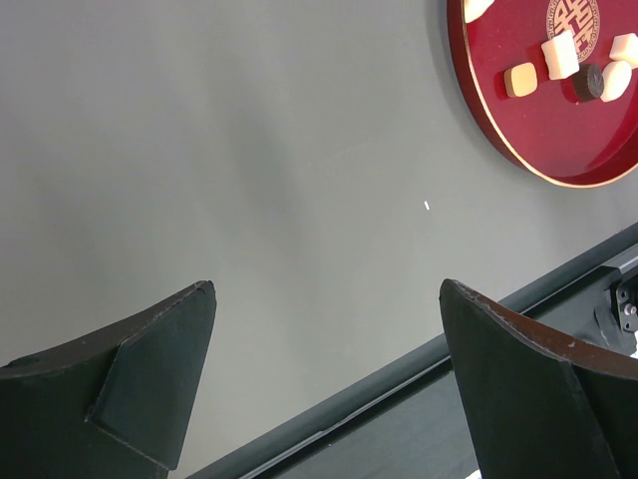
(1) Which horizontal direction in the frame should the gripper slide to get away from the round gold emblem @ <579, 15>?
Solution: left
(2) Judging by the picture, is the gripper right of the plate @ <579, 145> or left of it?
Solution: left
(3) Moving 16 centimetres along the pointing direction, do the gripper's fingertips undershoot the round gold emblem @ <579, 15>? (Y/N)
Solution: Y
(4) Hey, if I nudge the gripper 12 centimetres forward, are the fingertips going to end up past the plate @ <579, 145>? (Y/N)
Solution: N
